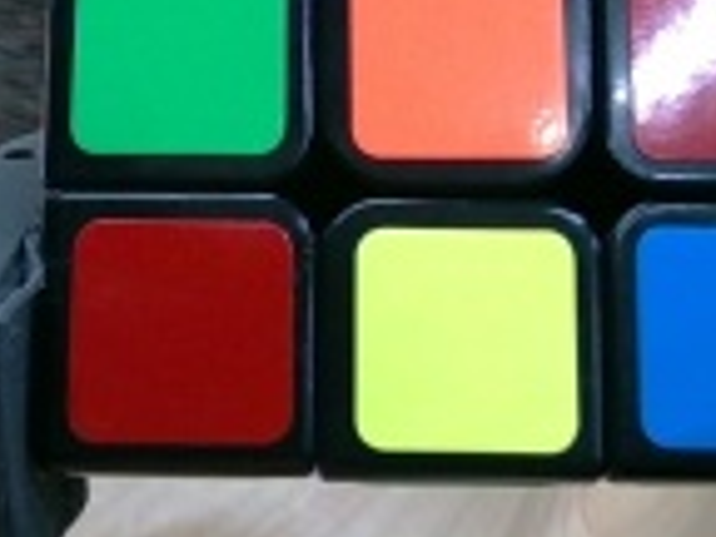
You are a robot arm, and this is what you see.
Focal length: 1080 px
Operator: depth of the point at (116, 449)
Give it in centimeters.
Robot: Roughly 8.3 centimeters from the viewpoint.
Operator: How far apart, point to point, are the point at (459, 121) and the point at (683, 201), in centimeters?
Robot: They're about 1.8 centimeters apart.
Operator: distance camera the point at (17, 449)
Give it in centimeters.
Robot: 7.9 centimeters, roughly.
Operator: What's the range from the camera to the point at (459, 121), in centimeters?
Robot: The camera is 8.3 centimeters from the point at (459, 121).
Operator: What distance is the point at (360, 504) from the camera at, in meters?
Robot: Around 0.253 meters.
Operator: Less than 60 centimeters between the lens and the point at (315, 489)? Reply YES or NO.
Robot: YES
